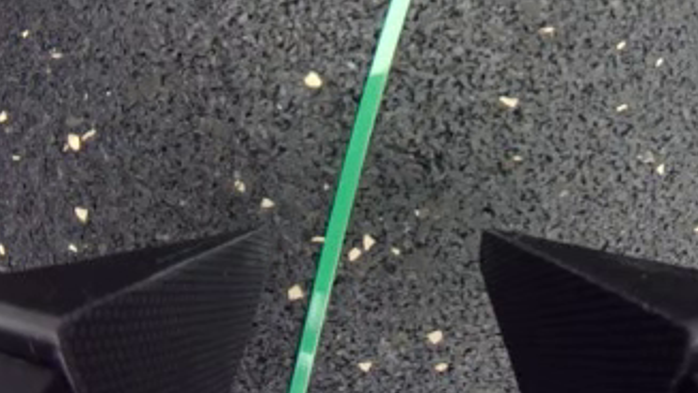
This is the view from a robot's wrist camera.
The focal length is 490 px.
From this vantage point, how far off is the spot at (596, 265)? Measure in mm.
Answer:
74 mm
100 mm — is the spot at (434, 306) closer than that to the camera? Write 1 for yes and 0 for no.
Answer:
0
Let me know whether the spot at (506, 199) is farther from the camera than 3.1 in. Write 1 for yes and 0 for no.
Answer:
1
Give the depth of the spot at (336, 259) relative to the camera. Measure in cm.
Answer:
14 cm
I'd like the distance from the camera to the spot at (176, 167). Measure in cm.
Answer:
13 cm
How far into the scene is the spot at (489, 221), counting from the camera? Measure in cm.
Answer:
13 cm
